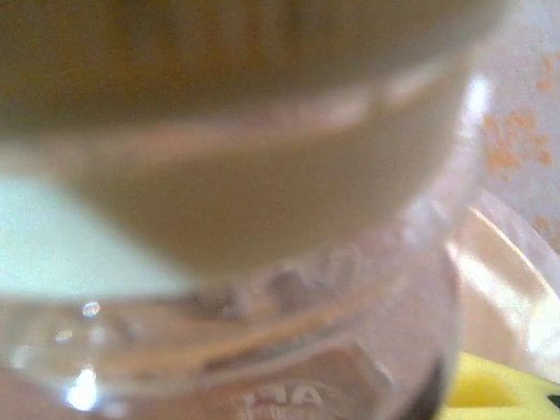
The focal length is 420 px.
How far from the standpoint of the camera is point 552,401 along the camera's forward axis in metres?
0.064

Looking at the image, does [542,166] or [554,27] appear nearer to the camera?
[554,27]

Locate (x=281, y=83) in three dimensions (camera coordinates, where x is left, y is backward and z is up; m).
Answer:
(-0.001, -0.172, 0.053)

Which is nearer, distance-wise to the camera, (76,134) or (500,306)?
(76,134)

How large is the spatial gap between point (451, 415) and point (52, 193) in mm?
142

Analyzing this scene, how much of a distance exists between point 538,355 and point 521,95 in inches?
6.25

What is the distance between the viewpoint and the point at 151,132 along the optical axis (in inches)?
6.04

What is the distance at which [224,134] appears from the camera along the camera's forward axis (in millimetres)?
160

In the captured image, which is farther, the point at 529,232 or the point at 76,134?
the point at 529,232

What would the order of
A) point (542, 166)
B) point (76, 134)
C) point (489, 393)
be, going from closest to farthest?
point (489, 393) → point (76, 134) → point (542, 166)

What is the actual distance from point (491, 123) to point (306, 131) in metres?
0.180

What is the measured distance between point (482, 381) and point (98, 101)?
0.145 meters

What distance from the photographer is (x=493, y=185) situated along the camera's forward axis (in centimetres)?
31.8

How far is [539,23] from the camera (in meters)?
0.238

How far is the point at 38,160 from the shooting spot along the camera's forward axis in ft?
0.477

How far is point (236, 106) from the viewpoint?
165 mm

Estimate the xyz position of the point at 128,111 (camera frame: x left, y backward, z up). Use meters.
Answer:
(0.058, -0.154, 0.038)

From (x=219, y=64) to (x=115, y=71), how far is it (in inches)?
1.58

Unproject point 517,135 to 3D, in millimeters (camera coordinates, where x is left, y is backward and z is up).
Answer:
(-159, -287, 50)

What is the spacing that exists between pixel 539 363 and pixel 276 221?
0.138 metres

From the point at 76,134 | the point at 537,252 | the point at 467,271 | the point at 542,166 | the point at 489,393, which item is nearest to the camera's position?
the point at 489,393

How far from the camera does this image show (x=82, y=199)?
0.491 feet

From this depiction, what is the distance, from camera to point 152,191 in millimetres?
155
